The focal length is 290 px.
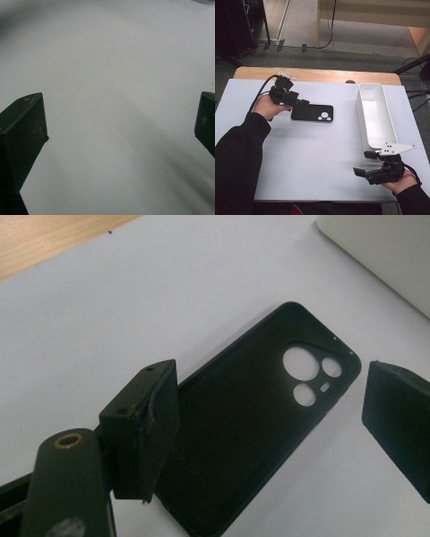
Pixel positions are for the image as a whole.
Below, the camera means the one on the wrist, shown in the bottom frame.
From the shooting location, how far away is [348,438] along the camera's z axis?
0.646ft

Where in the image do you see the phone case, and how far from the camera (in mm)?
[252, 416], 191 mm

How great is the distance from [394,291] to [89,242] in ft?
0.889

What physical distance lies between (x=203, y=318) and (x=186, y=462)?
0.104 meters

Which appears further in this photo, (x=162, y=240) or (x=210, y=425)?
(x=162, y=240)

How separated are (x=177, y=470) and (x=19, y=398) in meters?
0.099

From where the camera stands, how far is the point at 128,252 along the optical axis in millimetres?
234

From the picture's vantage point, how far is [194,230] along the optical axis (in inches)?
10.07

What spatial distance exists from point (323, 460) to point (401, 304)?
0.179m

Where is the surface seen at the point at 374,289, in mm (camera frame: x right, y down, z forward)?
(151, -82, 263)

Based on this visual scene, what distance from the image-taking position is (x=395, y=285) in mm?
257

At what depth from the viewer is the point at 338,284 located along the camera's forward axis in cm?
25.8

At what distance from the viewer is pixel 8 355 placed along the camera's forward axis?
18.5 cm

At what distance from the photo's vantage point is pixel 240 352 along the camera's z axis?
21.0 centimetres

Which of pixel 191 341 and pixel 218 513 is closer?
pixel 218 513

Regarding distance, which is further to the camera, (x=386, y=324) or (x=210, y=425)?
(x=386, y=324)

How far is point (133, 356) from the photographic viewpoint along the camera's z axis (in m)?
0.198

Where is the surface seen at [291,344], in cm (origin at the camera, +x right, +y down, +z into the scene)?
(6.0, -2.5, 22.2)
